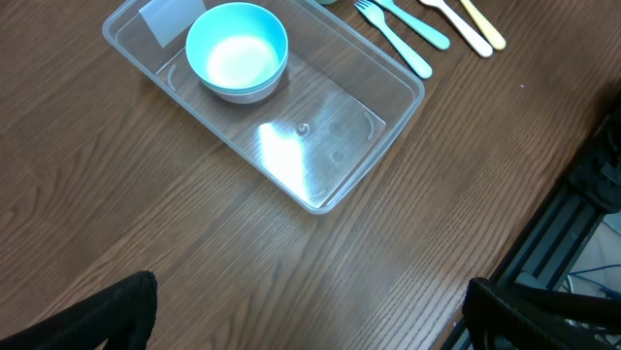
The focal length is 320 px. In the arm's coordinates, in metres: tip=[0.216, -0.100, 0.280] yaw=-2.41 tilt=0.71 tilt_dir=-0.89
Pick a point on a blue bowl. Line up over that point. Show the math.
Blue bowl: at (238, 42)
Spot straight below the gripper: (299, 265)
Offset right in the image: about -0.089 m
Offset up in the image: about 0.287 m
Image right, in the arm's axes = (cos(yaw), sin(yaw)) = (cos(-2.41), sin(-2.41)) = (-0.744, -0.668)
Image up, in the arm's axes = (-sin(yaw), cos(yaw)) = (0.668, -0.744)
Move = offset right * image right + offset up * image up = -0.089 * (-0.744, -0.668) + 0.287 * (0.668, -0.744) = (0.258, -0.154) m
Goal = tip + move = (0.216, -0.100) + (0.258, -0.154) = (0.474, -0.254) m
Distance to move = sqrt(0.258^2 + (-0.154)^2) = 0.300 m
Lined up already (within 0.02 m)? 0.300 >= 0.02, so no
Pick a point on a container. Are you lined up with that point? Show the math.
Container: at (315, 134)
Spot straight below the gripper: (299, 265)
Offset right in the image: about 0.018 m
Offset up in the image: about 0.167 m
Image right, in the arm's axes = (cos(yaw), sin(yaw)) = (cos(-2.41), sin(-2.41)) = (-0.744, -0.668)
Image up, in the arm's axes = (-sin(yaw), cos(yaw)) = (0.668, -0.744)
Move = offset right * image right + offset up * image up = 0.018 * (-0.744, -0.668) + 0.167 * (0.668, -0.744) = (0.098, -0.136) m
Goal = tip + move = (0.216, -0.100) + (0.098, -0.136) = (0.314, -0.236) m
Distance to move = sqrt(0.098^2 + (-0.136)^2) = 0.168 m
Lined up (within 0.02 m)? 0.168 >= 0.02, so no
